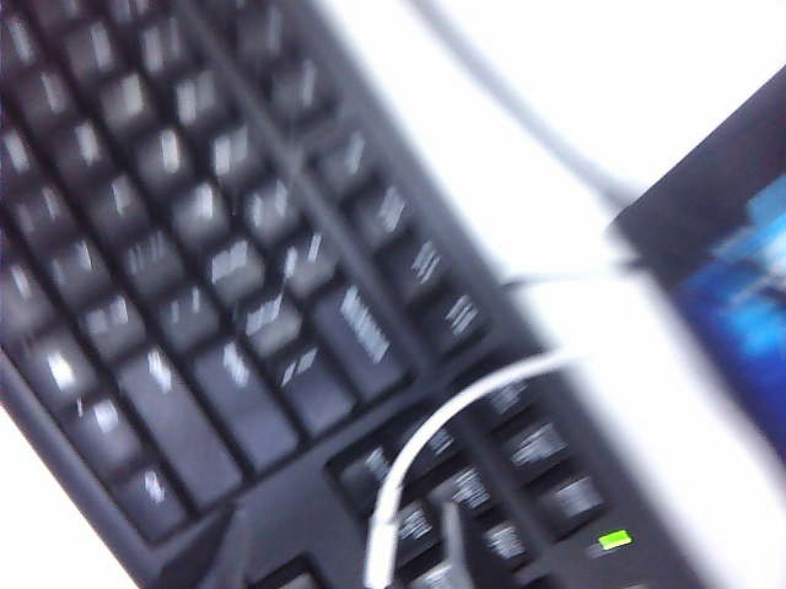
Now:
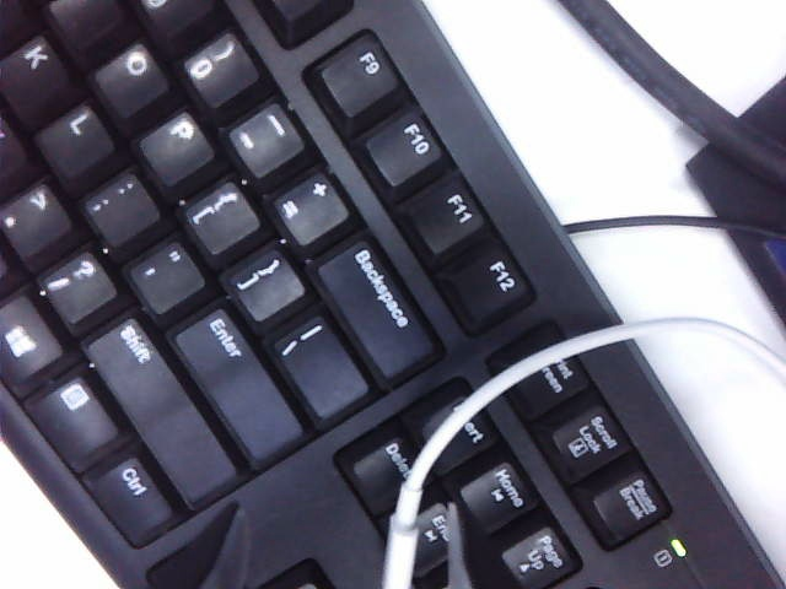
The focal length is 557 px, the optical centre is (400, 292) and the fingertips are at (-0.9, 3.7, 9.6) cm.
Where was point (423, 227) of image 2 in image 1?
[395, 279]
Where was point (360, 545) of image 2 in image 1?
[347, 541]
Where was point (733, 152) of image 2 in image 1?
[649, 212]
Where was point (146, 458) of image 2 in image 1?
[166, 468]
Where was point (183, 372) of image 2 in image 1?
[199, 396]
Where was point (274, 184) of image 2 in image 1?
[277, 243]
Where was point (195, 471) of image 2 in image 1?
[206, 479]
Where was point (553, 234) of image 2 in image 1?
[499, 283]
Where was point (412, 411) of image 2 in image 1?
[389, 425]
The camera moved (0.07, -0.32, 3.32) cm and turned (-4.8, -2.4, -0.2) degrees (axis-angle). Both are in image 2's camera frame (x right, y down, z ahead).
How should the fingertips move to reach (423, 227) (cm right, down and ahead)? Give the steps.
In image 1: (395, 279)
Lens distortion: small
Without the rotation = (395, 279) rotated by (4.8, 2.4, 0.2) degrees = (419, 232)
Parallax in y = 232 − 227 = 5 px, too small to triangulate
Estimated depth ≈ 13.5 cm
Right of the camera = (x − centre x) × depth / focal length = (423 − 400) × 13.5 / 557 = 0.6 cm
Down from the camera = (y − centre y) × depth / focal length = (227 − 292) × 13.5 / 557 = -1.6 cm
From the fingertips = (right, down, depth) − fingertips = (0.6, -1.6, 13.5) − (-0.9, 3.7, 9.6) = (1.5, -5.3, 3.9) cm
Is that point where the fingertips would close? no
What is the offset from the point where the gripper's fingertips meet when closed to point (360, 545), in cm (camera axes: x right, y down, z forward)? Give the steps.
In image 1: (347, 541)
Lens distortion: small
Without the rotation = (347, 541) rotated by (4.8, 2.4, 0.2) degrees = (371, 486)
Parallax in y = 486 − 545 = -59 px
Pixels from centre = 486 − 292 = 194 px
Depth = (focal length × move down − pixels from centre × move ahead) / parallax = (557 × (-0.32) − 194 × 3.32) / (-59) = (-178.24 − 644.08) / (-59) = -822.32 / (-59) = 13.9 cm
Right of the camera = (x − centre x) × depth / focal length = (360 − 400) × 13.9 / 557 = -1.0 cm
Down from the camera = (y − centre y) × depth / focal length = (545 − 292) × 13.9 / 557 = 6.3 cm
From the fingertips = (right, down, depth) − fingertips = (-1.0, 6.3, 13.9) − (-0.9, 3.7, 9.6) = (-0.1, 2.6, 4.3) cm
Is that point where the fingertips would close? no
